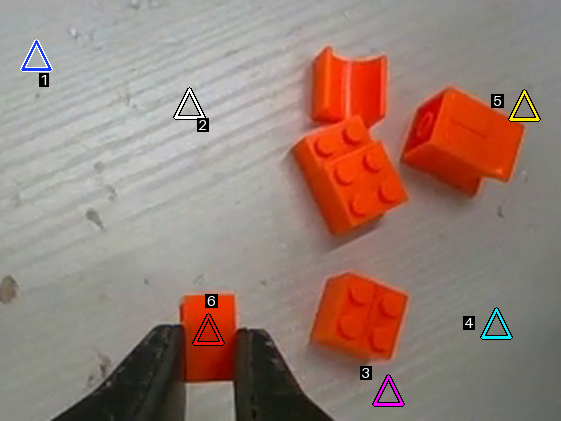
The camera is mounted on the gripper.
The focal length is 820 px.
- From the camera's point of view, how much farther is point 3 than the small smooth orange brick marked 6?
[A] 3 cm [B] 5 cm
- [B]
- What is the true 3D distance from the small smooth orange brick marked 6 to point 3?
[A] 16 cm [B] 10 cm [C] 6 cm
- [C]
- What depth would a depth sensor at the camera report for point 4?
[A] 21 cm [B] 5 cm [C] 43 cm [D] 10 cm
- [A]
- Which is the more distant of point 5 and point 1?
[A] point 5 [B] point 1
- [A]
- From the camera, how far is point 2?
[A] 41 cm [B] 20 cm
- [B]
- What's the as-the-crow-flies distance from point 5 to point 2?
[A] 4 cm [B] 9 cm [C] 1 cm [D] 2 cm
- [B]
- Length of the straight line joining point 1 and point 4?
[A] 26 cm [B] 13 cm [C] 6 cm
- [B]
